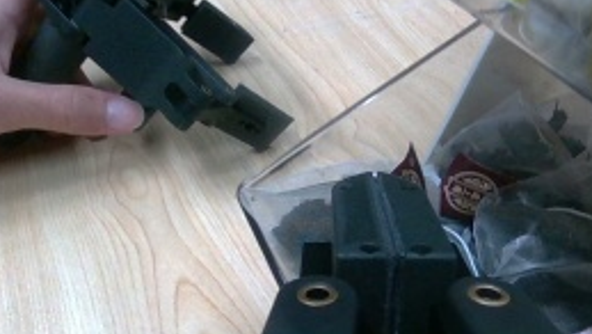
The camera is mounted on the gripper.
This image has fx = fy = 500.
From the viewpoint of this photo, the table at 12,287 is 208mm away.
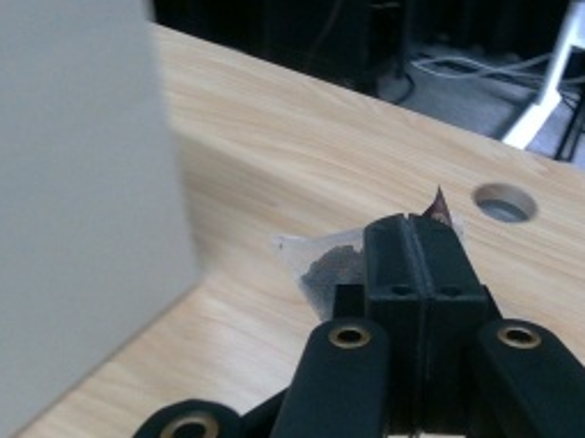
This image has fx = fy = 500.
From the viewpoint of this photo, pixel 517,235 is 338mm away.
